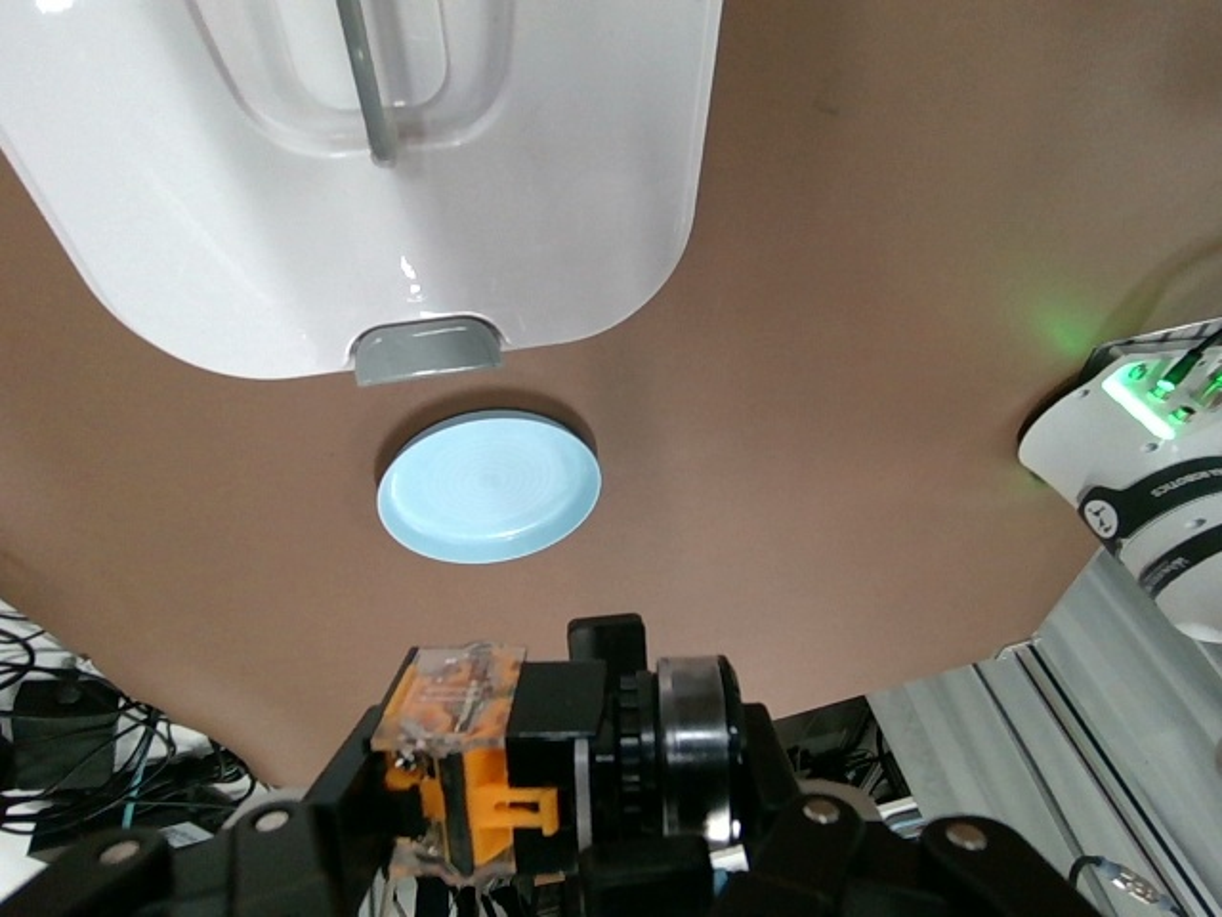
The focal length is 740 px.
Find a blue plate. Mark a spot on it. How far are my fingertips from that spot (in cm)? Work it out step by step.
Where the fingertips would meet: pixel (566, 730), depth ~ 16.4 cm
Blue plate: pixel (489, 486), depth ~ 63.4 cm
Forward = object depth - fingertip depth = 63.4 - 16.4 = 47.0 cm
Right of the fingertips ~ -9.6 cm
Down from the fingertips ~ -3.9 cm
Straight-line distance = sqrt(forward**2 + right**2 + down**2) = sqrt(47.0**2 + (-9.6)**2 + (-3.9)**2) = 48.1 cm
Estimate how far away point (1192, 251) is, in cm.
61.7
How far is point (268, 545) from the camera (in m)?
0.630
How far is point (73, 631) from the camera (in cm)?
65.5
